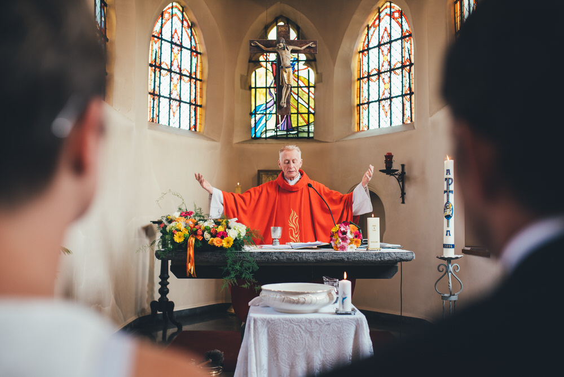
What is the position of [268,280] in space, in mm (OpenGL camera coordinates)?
(-105, -730, -3346)

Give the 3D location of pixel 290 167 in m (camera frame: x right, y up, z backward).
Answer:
(0.10, 0.24, -4.71)

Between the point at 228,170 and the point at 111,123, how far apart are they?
8.59 feet

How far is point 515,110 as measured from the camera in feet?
1.44

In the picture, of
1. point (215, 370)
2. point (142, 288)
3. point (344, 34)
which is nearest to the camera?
point (215, 370)

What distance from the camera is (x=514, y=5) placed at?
0.45 metres

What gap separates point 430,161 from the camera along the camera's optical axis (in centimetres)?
595

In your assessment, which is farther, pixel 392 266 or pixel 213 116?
pixel 213 116

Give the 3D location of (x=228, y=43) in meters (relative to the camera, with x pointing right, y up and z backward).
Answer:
(-0.95, 2.56, -7.47)

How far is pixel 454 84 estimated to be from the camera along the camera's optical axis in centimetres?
51

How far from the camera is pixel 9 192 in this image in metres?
0.35

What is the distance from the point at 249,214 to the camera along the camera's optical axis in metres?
4.63

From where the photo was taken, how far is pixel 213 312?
6785 mm

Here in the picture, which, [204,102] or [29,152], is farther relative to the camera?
[204,102]

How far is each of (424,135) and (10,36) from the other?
20.4ft

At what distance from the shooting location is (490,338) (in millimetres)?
367

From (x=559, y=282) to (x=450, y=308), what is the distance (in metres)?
3.96

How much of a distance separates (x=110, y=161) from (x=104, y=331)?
16.7 feet

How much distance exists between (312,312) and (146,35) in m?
5.32

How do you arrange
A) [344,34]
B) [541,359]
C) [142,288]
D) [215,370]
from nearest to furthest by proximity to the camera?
[541,359] < [215,370] < [142,288] < [344,34]

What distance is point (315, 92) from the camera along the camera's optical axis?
7.70m

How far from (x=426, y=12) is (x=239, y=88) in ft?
10.9

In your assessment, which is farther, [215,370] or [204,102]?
[204,102]
